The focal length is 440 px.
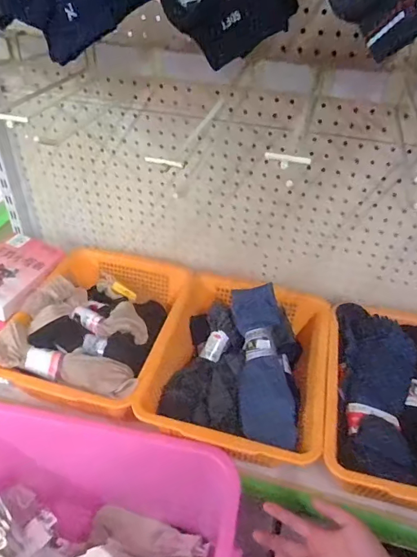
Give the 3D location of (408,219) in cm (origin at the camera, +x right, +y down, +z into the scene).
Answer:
(36.3, -10.6, 81.1)

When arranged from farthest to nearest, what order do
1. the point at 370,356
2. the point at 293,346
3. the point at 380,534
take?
1. the point at 293,346
2. the point at 370,356
3. the point at 380,534

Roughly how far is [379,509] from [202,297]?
488 mm

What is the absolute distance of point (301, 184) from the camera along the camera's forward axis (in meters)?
0.812

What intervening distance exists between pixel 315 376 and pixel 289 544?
10.03 inches

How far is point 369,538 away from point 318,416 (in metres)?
0.168

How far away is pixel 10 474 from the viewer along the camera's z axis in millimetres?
826

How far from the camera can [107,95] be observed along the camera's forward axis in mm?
804

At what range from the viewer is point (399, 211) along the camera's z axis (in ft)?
2.645

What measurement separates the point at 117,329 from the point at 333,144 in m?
0.497

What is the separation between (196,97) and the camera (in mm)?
765

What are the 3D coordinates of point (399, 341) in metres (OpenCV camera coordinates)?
(0.352, 0.117, 0.811)

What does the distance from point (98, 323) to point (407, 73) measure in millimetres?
624

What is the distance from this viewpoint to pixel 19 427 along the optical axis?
79.1 centimetres

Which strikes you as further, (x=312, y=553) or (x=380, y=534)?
(x=380, y=534)

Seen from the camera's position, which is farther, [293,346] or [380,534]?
[293,346]

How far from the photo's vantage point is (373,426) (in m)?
0.695

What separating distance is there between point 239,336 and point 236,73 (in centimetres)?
44.4

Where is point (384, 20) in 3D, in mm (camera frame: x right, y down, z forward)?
(127, -187, 332)

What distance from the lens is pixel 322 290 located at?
0.945m

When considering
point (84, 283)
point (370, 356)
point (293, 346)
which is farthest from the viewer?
point (84, 283)

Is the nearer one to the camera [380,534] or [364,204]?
[380,534]

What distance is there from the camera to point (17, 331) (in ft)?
2.406
